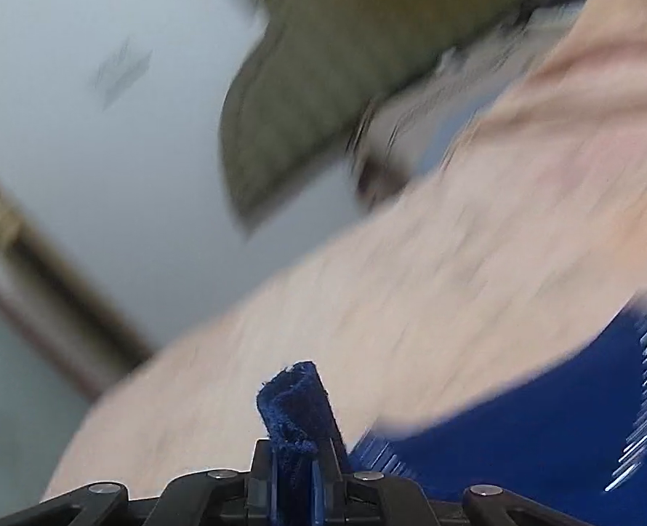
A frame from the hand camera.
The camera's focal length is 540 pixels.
Query: how far away is the spot at pixel (221, 281) from the camera in this shot
Measure in m. A rough figure will do. Tell me briefly.
Result: The camera sees the spot at pixel (221, 281) at a depth of 1.4 m.
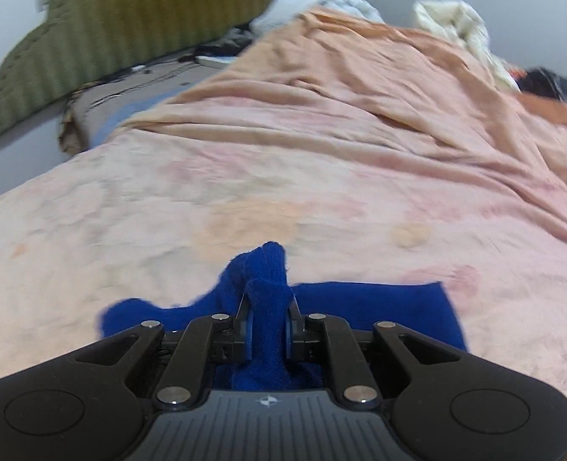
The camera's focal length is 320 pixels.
Query: how far away is the spot at pixel (536, 197) from the camera in this shot
Measure in m. A rough figure will do. Tell me briefly.
Result: The camera sees the spot at pixel (536, 197) at a depth of 0.3 m.
